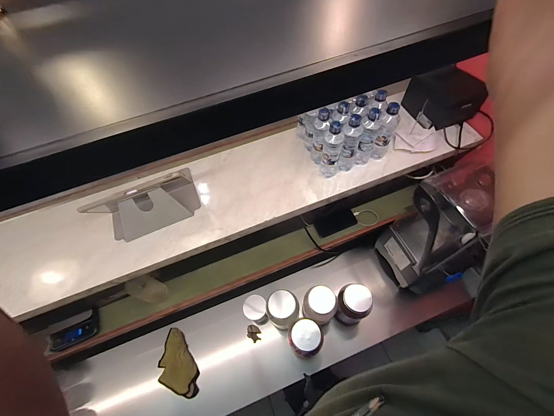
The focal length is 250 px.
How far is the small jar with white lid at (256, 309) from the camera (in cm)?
97.2
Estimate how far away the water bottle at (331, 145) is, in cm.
71.3
